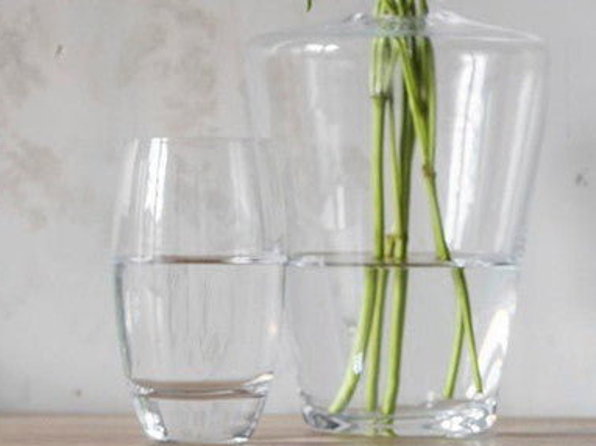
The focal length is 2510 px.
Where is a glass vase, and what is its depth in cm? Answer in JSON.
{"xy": [398, 197], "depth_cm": 103.3}
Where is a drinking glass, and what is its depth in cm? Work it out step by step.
Location: (198, 287)
Edges: (192, 138), (202, 443)
Size in the image = √((202 - 192)² + (443 - 138)²) = 305 px
Physical size ≈ 12.1 cm
Depth = focal length × physical size / size in the image = 2510 × 12.1 / 305 = 99.6 cm
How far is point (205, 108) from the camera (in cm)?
117.6
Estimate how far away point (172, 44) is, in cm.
117.4
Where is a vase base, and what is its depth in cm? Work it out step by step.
Location: (407, 420)
Edges: (306, 421), (495, 418)
Size in the image = √((495 - 306)² + (421 - 418)²) = 189 px
Physical size ≈ 7.9 cm
Depth = focal length × physical size / size in the image = 2510 × 7.9 / 189 = 104.9 cm
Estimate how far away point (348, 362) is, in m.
1.052
